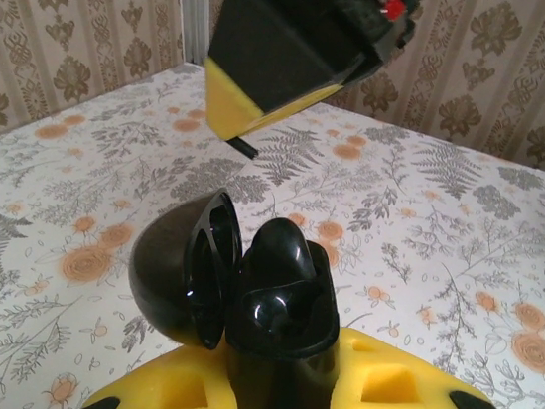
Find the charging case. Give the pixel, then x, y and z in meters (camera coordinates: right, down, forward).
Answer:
[281, 318], at (0.002, 0.022, 0.073)

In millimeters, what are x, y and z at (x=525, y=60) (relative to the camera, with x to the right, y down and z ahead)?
(368, -210, 555)

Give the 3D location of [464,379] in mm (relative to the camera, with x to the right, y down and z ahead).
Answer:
(149, 136, 294)

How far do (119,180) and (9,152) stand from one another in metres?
0.155

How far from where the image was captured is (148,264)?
0.209 ft

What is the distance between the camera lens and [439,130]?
26.31 inches

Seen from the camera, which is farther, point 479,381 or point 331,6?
point 479,381

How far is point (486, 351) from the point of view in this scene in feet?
1.036

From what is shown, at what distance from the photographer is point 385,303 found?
0.347 m

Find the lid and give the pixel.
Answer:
(186,268)

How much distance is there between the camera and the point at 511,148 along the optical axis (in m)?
0.624

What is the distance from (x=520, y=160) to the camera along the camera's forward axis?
627 millimetres

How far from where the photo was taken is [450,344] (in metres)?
0.318

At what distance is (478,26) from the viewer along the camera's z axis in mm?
563

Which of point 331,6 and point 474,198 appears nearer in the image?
point 331,6

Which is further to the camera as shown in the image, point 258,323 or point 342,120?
point 342,120

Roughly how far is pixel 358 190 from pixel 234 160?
0.544 feet

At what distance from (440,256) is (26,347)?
1.249ft

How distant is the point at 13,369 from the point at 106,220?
163 mm
